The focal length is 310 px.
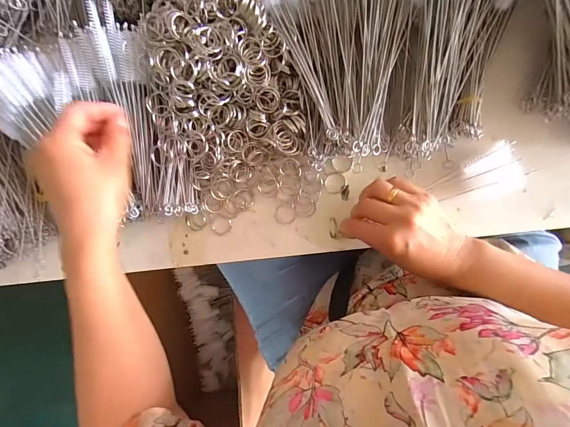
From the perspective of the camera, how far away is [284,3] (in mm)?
316

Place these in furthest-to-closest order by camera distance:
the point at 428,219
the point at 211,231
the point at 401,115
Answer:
1. the point at 211,231
2. the point at 401,115
3. the point at 428,219

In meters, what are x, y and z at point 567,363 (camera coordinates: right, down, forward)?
(0.167, 0.089, 0.185)

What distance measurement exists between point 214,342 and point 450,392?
3.206ft

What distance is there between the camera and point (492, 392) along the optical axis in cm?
17.8

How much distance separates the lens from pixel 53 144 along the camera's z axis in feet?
0.769

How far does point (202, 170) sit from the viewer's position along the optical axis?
0.375 metres

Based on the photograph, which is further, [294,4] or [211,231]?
[211,231]

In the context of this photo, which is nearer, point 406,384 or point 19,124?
point 406,384

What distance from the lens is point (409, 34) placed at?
0.307m

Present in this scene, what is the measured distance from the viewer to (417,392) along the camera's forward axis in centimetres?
19.2

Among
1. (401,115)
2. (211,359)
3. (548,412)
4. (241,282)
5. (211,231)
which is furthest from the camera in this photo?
(211,359)

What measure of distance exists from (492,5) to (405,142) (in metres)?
0.141

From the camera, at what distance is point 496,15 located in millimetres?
294

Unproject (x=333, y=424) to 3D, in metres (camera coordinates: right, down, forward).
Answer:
(0.031, 0.135, 0.200)

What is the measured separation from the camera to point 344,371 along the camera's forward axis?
0.228m

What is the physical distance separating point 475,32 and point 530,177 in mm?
162

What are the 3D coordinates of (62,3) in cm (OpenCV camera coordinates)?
(-25.7, -24.2, 36.2)

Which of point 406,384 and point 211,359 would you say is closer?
point 406,384

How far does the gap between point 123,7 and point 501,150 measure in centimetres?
44.6

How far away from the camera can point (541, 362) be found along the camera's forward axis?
18.6 cm

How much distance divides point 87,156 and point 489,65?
1.324 feet

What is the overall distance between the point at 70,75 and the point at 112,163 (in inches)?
6.22
